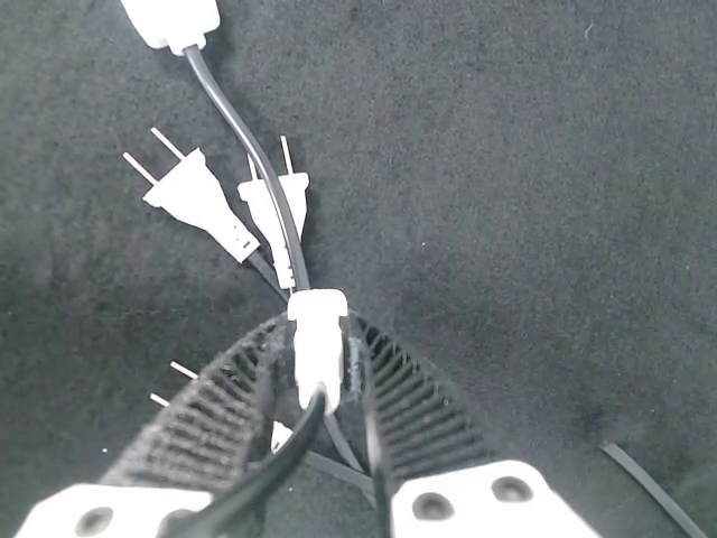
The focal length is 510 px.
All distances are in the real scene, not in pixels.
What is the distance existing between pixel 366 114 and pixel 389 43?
0.092 ft

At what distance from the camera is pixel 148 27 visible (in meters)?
0.166

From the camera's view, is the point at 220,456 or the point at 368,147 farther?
the point at 368,147

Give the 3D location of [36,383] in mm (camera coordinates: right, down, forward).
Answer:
(-107, 41, 173)

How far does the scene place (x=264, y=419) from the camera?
94 mm

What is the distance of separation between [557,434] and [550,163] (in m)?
0.102

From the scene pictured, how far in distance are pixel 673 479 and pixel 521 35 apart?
0.180 meters

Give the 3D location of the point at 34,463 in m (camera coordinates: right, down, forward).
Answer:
(-0.107, 0.068, 0.172)

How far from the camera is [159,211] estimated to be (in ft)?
0.585

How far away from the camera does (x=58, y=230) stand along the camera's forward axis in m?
0.175

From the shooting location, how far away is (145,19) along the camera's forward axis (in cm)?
16.4

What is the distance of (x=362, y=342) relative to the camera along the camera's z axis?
0.388 ft

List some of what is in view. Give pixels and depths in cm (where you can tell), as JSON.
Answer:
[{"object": "two-prong plug", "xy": [316, 361], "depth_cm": 11.6}, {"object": "black cord", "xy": [240, 122]}]

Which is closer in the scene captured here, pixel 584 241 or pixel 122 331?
pixel 122 331

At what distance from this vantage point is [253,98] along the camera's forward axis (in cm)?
18.4

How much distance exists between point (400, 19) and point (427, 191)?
0.064 meters

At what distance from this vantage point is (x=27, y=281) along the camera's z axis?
173 mm

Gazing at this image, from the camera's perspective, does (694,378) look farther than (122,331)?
Yes
